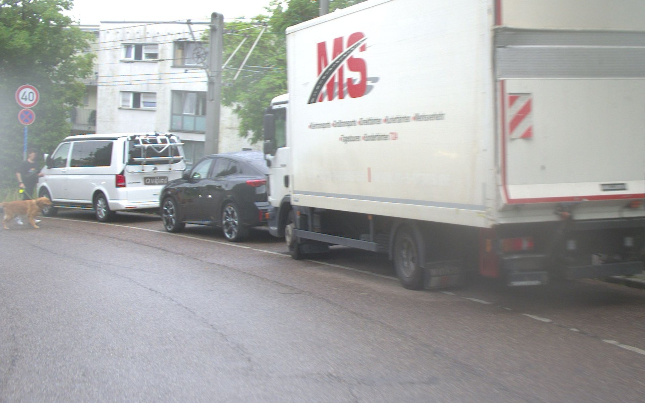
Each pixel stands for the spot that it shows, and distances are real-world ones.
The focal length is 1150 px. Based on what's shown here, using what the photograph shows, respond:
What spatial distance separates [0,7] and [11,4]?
38 centimetres

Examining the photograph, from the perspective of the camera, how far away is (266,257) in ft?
58.0

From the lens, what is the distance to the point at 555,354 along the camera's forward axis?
9090mm

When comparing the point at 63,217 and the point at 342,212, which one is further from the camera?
the point at 63,217

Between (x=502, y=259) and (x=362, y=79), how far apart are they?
332 cm

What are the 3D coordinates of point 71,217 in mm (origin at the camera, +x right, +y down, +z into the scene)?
(-5904, 474, 27307)

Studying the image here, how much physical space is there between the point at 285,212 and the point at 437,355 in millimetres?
9265

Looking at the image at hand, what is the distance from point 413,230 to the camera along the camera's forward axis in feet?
43.2

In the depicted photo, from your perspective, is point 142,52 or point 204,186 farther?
point 142,52

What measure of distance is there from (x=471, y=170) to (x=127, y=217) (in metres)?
16.1

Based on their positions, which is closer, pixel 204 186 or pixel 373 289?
pixel 373 289

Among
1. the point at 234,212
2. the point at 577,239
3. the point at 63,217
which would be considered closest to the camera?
the point at 577,239

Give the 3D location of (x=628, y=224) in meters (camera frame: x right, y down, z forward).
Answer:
(2.96, 0.26, 11.07)

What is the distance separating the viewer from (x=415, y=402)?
7.55 metres

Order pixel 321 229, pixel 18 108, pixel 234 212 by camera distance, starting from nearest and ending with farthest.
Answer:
pixel 321 229
pixel 234 212
pixel 18 108

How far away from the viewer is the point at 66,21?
2998 cm

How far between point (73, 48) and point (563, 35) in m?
22.4

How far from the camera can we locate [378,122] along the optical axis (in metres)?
13.6

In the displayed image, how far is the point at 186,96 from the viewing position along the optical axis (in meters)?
64.7

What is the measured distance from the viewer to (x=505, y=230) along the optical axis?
35.7 ft

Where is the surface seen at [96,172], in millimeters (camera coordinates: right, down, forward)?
(-5090, -573, 26228)

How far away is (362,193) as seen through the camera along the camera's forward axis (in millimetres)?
14219

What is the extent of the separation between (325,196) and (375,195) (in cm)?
179
